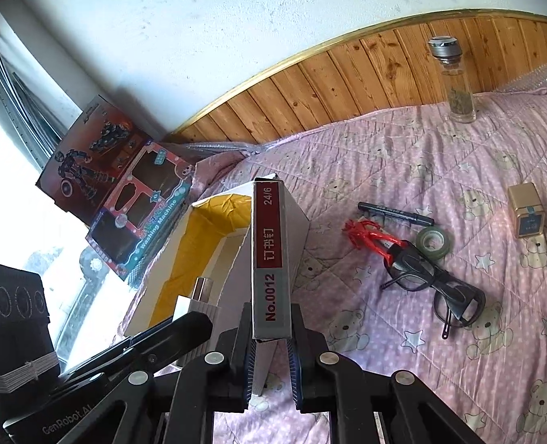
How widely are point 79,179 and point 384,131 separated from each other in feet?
3.414

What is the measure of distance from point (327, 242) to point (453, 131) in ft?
1.178

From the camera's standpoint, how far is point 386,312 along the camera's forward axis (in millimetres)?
263

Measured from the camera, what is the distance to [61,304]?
3.314 metres

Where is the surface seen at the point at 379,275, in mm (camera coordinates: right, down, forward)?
(139, 67, 299)

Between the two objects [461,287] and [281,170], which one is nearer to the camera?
[461,287]

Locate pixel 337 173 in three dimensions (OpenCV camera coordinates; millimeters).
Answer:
(135, -104, 506)

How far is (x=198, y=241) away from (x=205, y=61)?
0.558 m

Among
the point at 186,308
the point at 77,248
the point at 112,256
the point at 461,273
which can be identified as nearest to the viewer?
the point at 186,308

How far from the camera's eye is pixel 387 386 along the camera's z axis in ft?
0.207

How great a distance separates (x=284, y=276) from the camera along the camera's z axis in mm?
94

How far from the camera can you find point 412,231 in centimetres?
31.4

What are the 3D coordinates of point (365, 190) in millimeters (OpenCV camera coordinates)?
(164, -59, 423)

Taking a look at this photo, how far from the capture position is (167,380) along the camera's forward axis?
2.56 inches

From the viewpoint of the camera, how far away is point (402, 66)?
0.468 meters

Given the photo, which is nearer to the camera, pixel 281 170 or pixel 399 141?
pixel 399 141

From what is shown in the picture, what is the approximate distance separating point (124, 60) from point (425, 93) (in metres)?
0.995

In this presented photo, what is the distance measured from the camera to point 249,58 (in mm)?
599

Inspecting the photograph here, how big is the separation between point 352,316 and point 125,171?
3.060ft

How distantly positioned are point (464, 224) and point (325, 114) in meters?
0.518

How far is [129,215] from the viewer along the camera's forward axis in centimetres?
80.6

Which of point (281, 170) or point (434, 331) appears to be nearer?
point (434, 331)

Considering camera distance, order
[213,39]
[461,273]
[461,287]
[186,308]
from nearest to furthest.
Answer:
[186,308] < [461,287] < [461,273] < [213,39]
